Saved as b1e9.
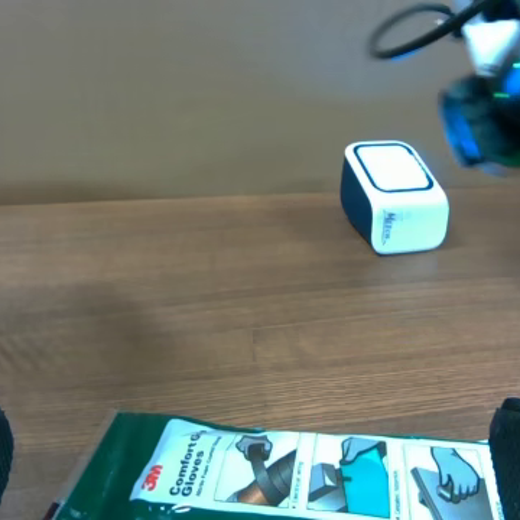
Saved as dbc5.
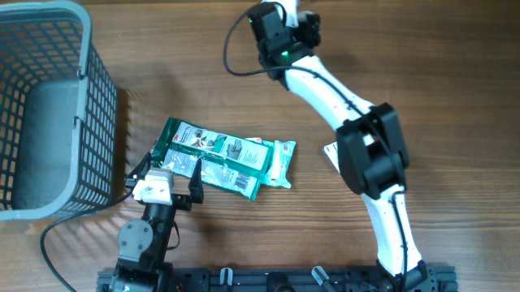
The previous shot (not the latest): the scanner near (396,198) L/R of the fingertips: right
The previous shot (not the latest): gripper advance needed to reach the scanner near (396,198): 389 millimeters
